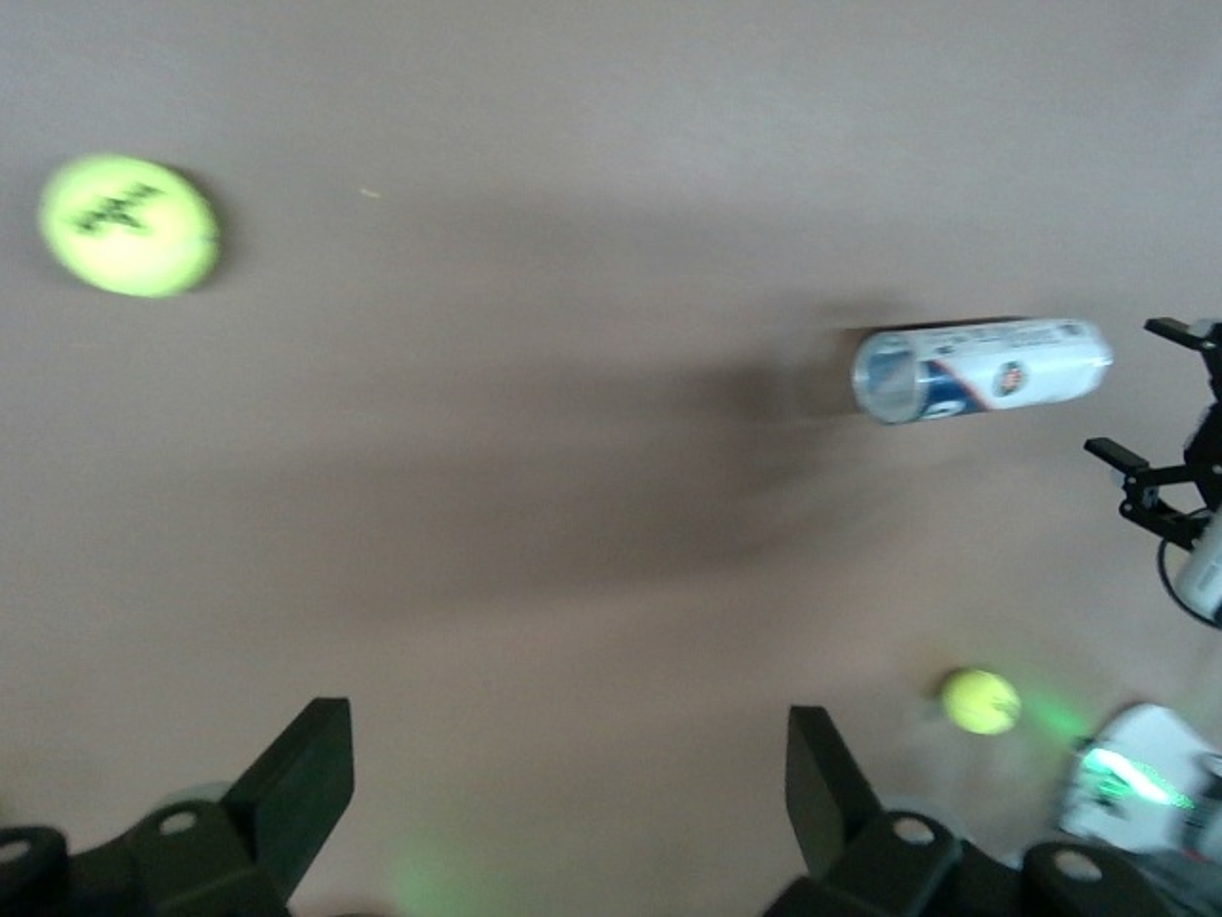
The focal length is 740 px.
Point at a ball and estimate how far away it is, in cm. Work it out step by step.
Pixel: (125, 220)
Opposite edges: (117, 290), (143, 161)
Apparent size = √((143 − 117)² + (290 − 161)²) = 132 px
Real size ≈ 6.5 cm
Distance from the camera = focal length × real size ÷ apparent size = 740 × 6.5 ÷ 132 = 36.4 cm
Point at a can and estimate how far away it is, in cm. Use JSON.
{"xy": [948, 371], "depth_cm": 54.2}
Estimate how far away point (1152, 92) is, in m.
0.63
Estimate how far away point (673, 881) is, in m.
0.78
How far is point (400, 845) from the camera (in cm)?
63.0
